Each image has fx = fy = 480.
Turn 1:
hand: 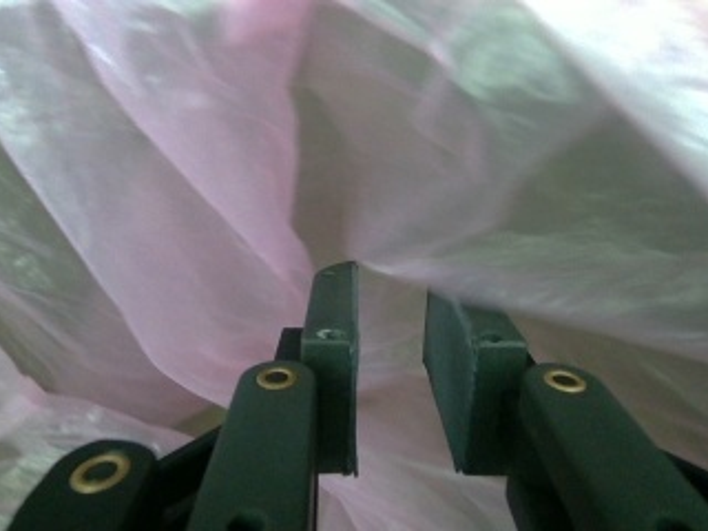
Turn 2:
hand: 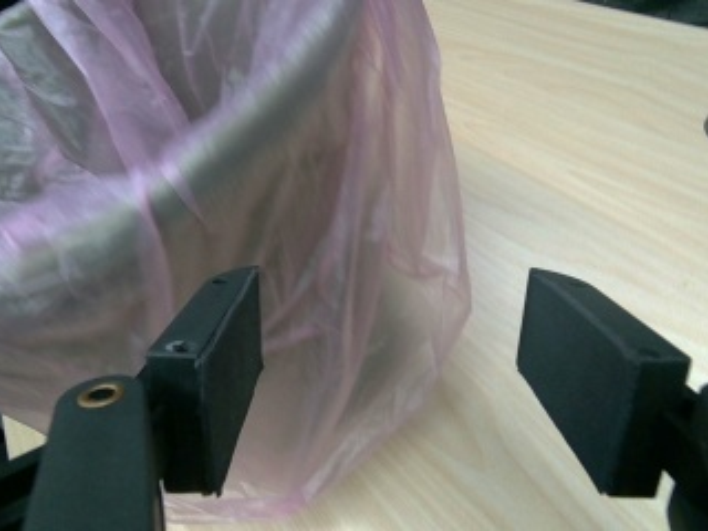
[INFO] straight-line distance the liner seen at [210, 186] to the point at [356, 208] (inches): 2.5
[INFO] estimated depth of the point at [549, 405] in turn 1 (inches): 2.7
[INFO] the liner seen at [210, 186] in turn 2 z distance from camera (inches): 4.7
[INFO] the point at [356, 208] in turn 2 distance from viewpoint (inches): 6.7
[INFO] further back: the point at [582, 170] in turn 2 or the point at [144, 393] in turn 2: point at [582, 170] in turn 2
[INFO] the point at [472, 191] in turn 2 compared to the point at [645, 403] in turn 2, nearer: point at [645, 403] in turn 2
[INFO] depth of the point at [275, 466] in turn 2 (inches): 8.7
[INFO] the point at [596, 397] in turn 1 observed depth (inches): 2.8
